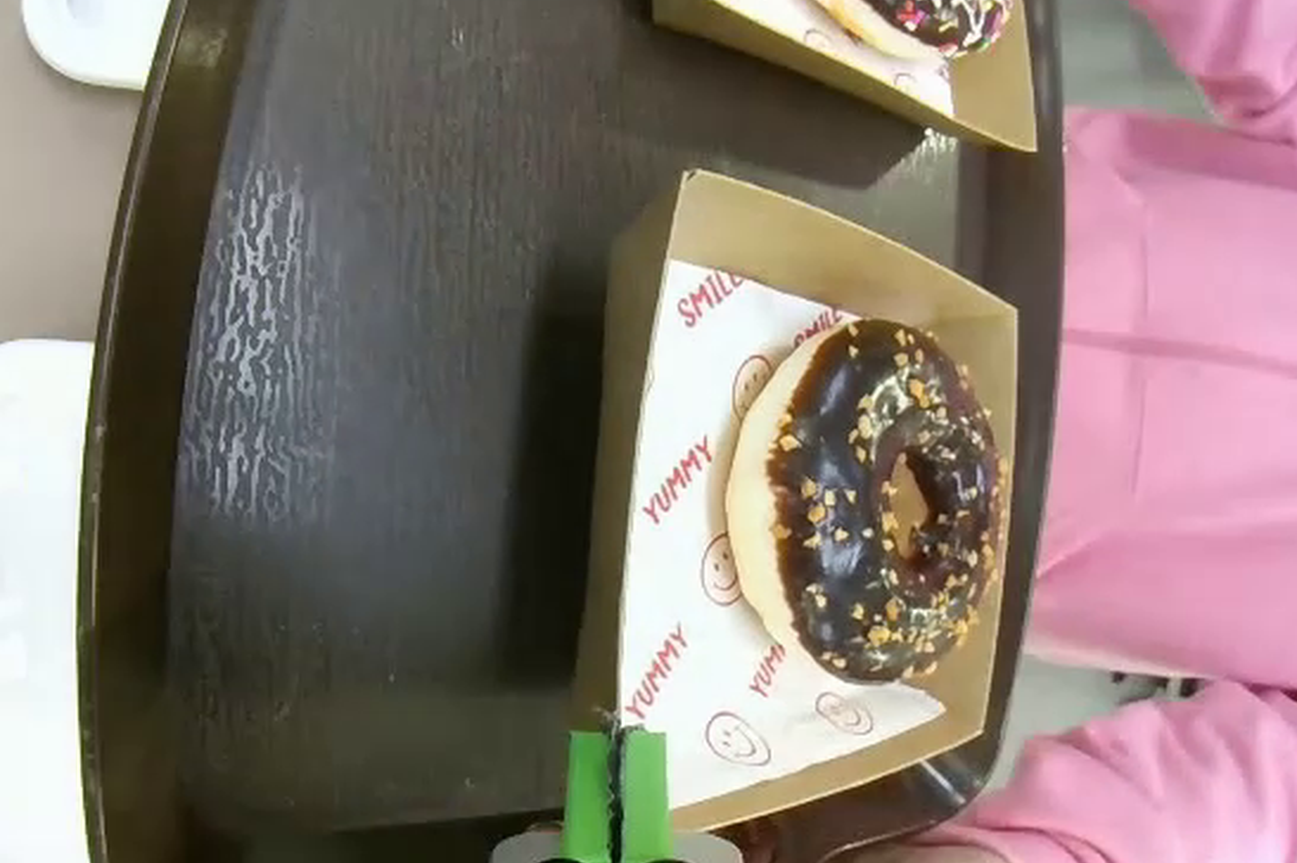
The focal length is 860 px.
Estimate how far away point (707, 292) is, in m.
0.183
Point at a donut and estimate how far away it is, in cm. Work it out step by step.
Location: (869, 418)
Opposite edges: (845, 678), (882, 322)
Apparent size = √((882 - 845)² + (678 - 322)²) = 358 px
Real size ≈ 8.3 cm
Depth = focal length × real size / apparent size = 860 × 8.3 / 358 = 19.9 cm
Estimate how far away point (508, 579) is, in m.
0.205
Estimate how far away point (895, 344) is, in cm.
18.5
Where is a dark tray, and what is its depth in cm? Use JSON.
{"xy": [394, 162], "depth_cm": 17.1}
